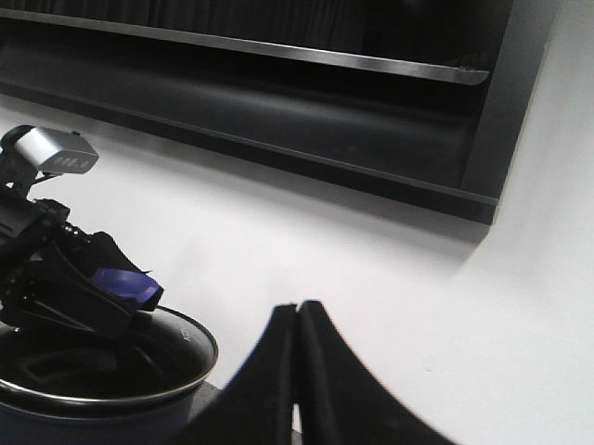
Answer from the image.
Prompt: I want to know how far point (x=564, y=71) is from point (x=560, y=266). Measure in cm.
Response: Around 18.5 centimeters.

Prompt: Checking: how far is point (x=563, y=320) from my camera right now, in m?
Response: Around 0.436 meters.

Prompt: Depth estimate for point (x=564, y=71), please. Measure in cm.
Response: Around 43.3 centimeters.

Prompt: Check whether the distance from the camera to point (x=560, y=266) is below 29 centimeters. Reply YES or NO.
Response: NO.

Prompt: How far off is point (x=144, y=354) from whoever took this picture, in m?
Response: Around 0.334 meters.

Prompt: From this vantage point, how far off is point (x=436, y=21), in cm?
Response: Around 44.1 centimeters.

